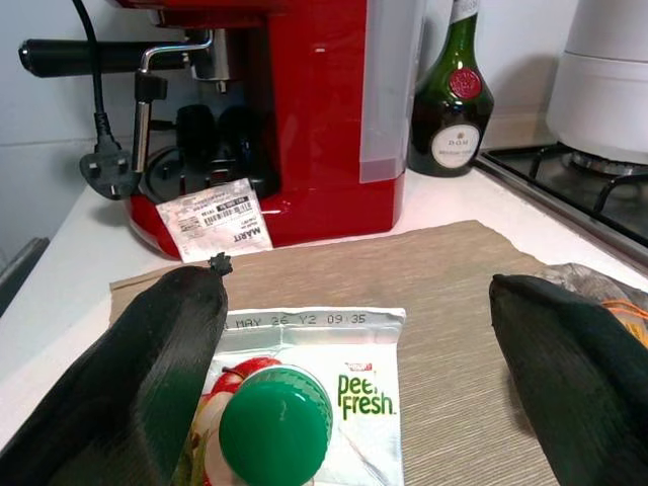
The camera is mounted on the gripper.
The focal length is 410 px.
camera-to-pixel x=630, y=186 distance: 17.4 inches
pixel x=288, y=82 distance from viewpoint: 12.0 inches
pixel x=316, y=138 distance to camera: 12.9 inches
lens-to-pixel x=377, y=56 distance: 12.2 inches
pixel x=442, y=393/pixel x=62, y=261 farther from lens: Pixel x=62, y=261
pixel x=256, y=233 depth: 13.5 inches
